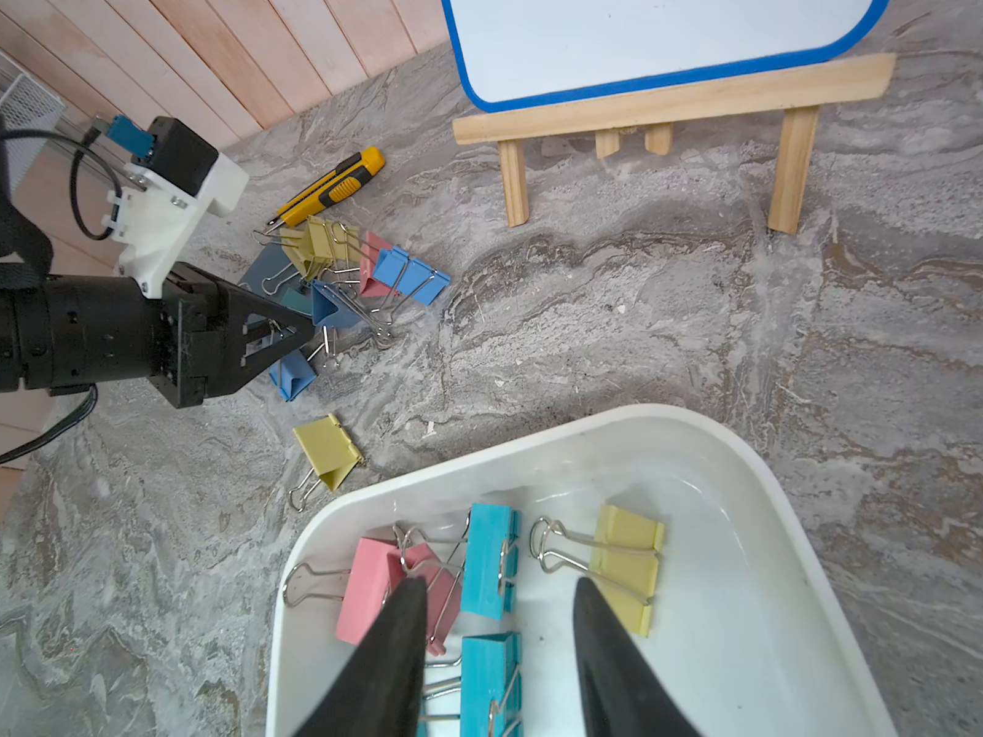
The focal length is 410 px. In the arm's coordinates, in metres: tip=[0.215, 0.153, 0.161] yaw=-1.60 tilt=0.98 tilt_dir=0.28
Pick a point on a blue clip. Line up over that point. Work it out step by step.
Blue clip: pixel (492, 554)
Spot straight below the gripper: (618, 586)
Error right in the picture: about -0.058 m
Error up in the picture: about 0.013 m
Picture right, in the arm's axes = (cos(yaw), sin(yaw)) = (cos(-1.60), sin(-1.60)) = (-0.029, -1.000)
Picture up, in the arm's axes = (-sin(yaw), cos(yaw)) = (1.000, -0.029)
Move = error right * picture right + error up * picture up = -0.058 * (-0.029, -1.000) + 0.013 * (1.000, -0.029) = (0.015, 0.058) m
New position = tip + move = (0.215, 0.153) + (0.015, 0.058) = (0.230, 0.211) m
Length of the move = sqrt(0.015^2 + 0.058^2) = 0.060 m
Lined up to begin with (within 0.02 m)? 0.060 >= 0.02, so no
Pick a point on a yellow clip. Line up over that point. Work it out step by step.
Yellow clip: pixel (328, 446)
Spot straight below the gripper: (618, 586)
Error right in the picture: about -0.205 m
Error up in the picture: about 0.086 m
Picture right, in the arm's axes = (cos(yaw), sin(yaw)) = (cos(-1.60), sin(-1.60)) = (-0.029, -1.000)
Picture up, in the arm's axes = (-sin(yaw), cos(yaw)) = (1.000, -0.029)
Move = error right * picture right + error up * picture up = -0.205 * (-0.029, -1.000) + 0.086 * (1.000, -0.029) = (0.092, 0.203) m
New position = tip + move = (0.215, 0.153) + (0.092, 0.203) = (0.307, 0.356) m
Length of the move = sqrt(0.092^2 + 0.203^2) = 0.223 m
Lined up to begin with (within 0.02 m)? 0.223 >= 0.02, so no
